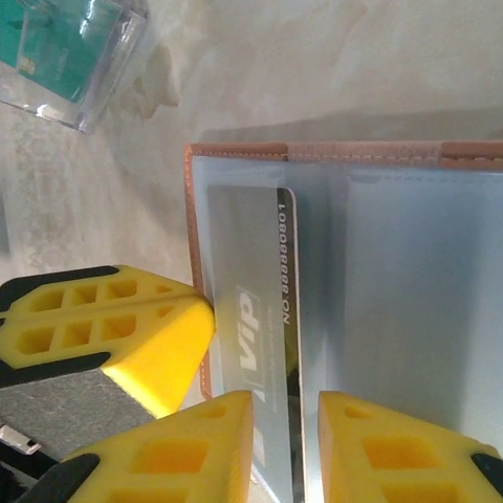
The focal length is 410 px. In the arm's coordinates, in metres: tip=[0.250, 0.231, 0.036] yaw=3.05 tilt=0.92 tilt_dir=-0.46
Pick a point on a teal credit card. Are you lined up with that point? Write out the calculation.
Teal credit card: pixel (55, 41)
Where the gripper would land if lowered straight down: (341, 387)
Gap right in the picture ~ -0.170 m
Gap up in the picture ~ 0.122 m
Picture right, in the arm's axes = (cos(yaw), sin(yaw)) = (cos(3.05), sin(3.05)) = (-0.996, 0.091)
Picture up, in the arm's axes = (-sin(yaw), cos(yaw)) = (-0.091, -0.996)
Move = gap right * picture right + gap up * picture up = -0.170 * (-0.996, 0.091) + 0.122 * (-0.091, -0.996) = (0.158, -0.137) m
Goal = tip + move = (0.250, 0.231) + (0.158, -0.137) = (0.408, 0.094) m
Distance to move = sqrt(0.158**2 + (-0.137)**2) = 0.209 m
Lined up (within 0.02 m)? 0.209 >= 0.02, so no
